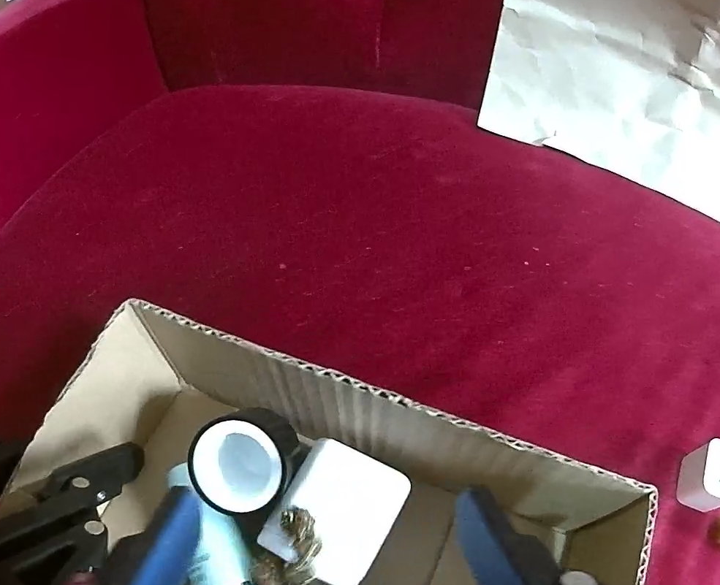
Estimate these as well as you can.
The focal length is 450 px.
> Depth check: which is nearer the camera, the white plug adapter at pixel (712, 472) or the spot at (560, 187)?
That's the white plug adapter at pixel (712, 472).
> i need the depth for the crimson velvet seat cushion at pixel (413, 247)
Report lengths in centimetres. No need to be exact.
It's 26cm away.
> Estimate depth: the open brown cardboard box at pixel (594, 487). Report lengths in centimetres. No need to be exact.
It's about 12cm away.
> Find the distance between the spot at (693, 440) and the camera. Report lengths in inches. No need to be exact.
About 7in from the camera.
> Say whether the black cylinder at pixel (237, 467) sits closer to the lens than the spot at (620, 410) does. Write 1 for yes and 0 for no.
1
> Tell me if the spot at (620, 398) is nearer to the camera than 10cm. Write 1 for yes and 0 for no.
0
